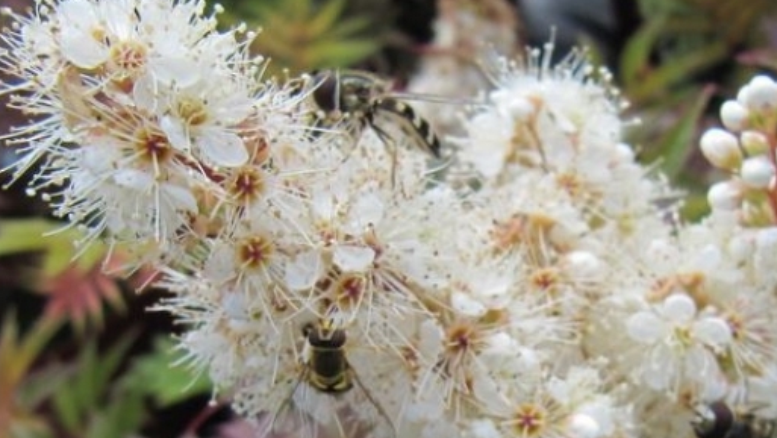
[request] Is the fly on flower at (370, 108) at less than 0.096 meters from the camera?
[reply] no
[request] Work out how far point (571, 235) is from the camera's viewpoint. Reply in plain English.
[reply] In camera coordinates, point (571, 235) has a depth of 0.151 meters.
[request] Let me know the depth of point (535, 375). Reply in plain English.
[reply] The scene depth at point (535, 375) is 0.142 meters.
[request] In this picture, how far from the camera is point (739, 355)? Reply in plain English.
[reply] Along the camera's viewing axis, point (739, 355) is 0.147 meters out.
